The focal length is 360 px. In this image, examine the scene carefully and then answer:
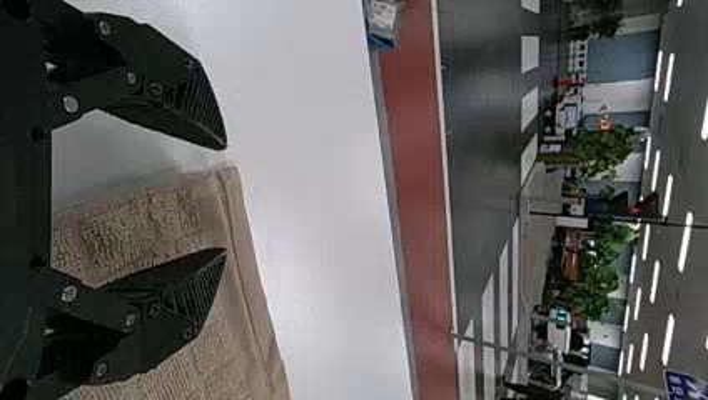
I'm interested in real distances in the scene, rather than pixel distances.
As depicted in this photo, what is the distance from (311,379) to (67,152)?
25.9 centimetres

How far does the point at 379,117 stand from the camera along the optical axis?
202.0 centimetres

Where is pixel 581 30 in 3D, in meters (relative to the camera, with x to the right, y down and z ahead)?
(7.853, -5.805, 12.348)

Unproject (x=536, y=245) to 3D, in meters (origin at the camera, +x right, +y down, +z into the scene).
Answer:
(4.217, 1.094, 8.316)

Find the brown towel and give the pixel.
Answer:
(159,225)

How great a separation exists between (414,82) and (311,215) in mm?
2253

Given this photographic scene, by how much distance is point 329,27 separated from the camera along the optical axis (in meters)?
0.31

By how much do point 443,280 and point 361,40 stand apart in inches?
116.90

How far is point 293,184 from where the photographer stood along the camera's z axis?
0.944 feet

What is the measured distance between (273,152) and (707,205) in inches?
335.09

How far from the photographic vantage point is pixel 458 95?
3.14 meters

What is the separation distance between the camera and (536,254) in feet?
27.58

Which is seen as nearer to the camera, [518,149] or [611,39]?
[518,149]

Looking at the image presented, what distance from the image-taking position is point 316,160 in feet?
1.01

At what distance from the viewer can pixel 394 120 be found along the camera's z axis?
7.086ft

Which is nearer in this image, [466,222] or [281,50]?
[281,50]

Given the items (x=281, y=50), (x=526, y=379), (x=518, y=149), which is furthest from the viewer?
(x=526, y=379)

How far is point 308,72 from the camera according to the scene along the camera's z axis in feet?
0.96
